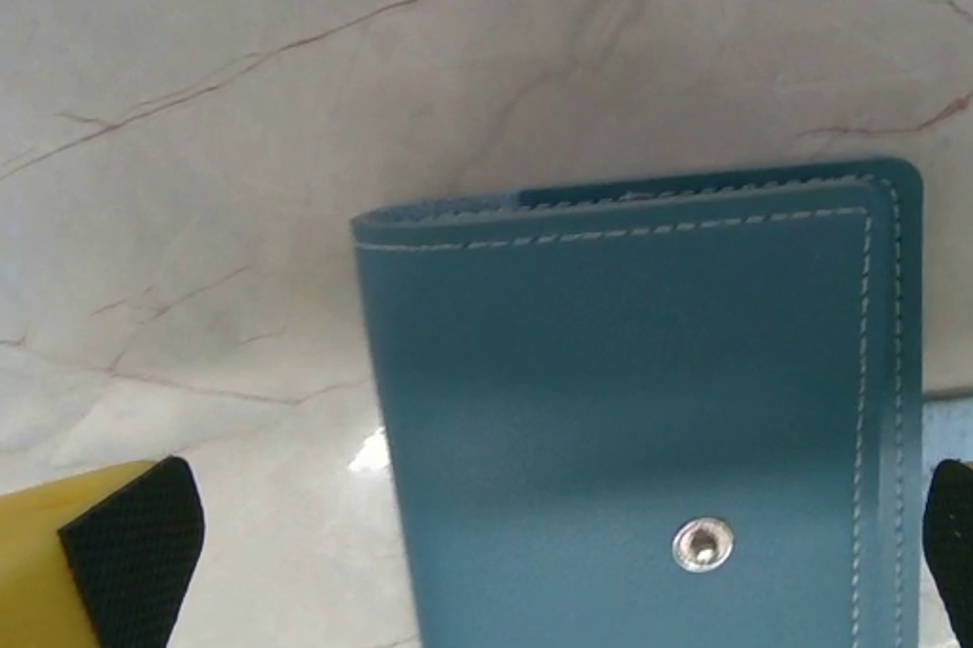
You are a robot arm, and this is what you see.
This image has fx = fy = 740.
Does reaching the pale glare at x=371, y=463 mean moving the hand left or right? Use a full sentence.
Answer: To reach the pale glare at x=371, y=463, the hand has to go left.
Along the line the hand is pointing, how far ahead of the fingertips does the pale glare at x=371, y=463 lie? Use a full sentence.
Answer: Along the tool axis, the pale glare at x=371, y=463 sits beyond the tool tip by 26 mm.
